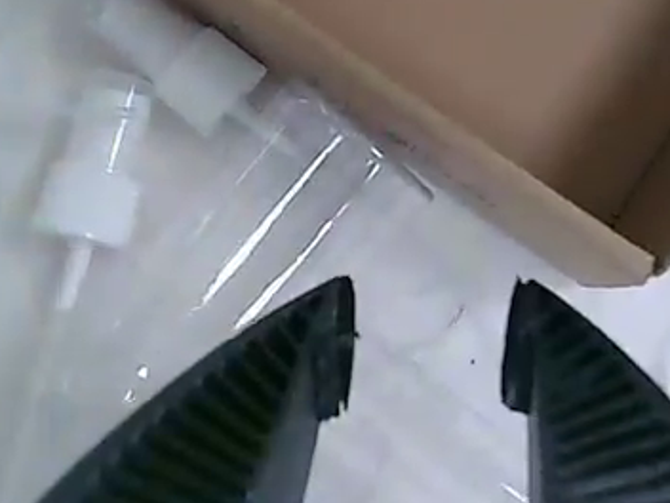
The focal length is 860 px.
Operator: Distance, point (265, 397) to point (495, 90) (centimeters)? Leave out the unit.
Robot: 14.0
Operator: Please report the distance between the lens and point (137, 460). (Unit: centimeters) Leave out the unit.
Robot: 10.0
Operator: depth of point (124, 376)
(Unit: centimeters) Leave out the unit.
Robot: 22.3
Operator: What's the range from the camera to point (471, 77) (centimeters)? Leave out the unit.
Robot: 22.8
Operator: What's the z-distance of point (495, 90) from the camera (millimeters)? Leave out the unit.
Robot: 228
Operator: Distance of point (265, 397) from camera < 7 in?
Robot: yep
